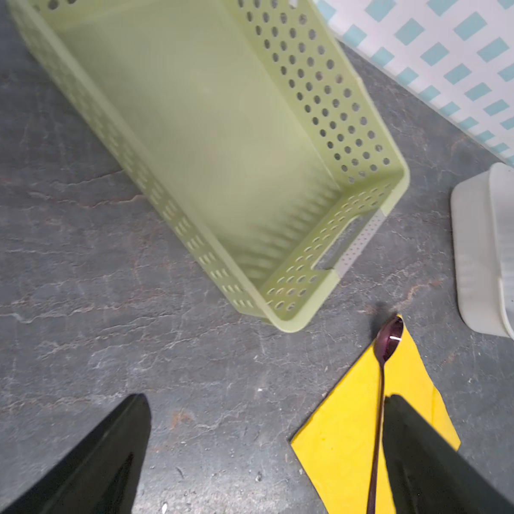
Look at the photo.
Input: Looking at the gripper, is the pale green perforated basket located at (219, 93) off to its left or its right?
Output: left
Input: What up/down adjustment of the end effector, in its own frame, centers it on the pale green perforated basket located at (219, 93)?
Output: 8.8 centimetres up
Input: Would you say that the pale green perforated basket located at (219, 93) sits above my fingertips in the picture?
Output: yes
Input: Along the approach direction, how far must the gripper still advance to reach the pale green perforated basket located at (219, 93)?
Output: 26.4 centimetres
